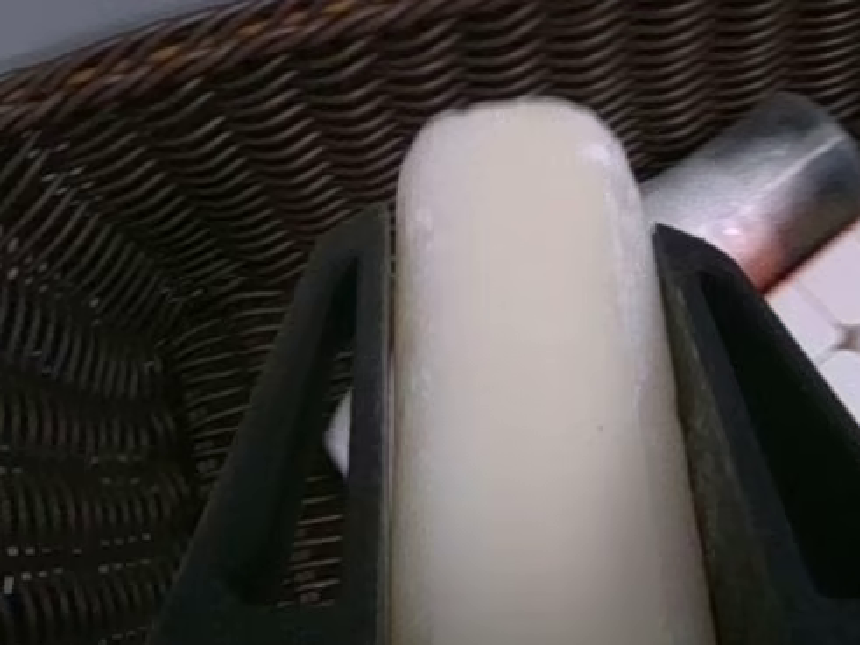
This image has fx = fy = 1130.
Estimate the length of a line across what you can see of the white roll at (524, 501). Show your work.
Real size: about 2.6 cm
Opposite edges: (392, 509), (689, 492)
Size in pixels = sqrt((689 - 392)^2 + (509 - 492)^2) = 297 px
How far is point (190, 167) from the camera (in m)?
0.29
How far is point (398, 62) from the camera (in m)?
0.27
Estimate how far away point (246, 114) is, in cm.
27.5
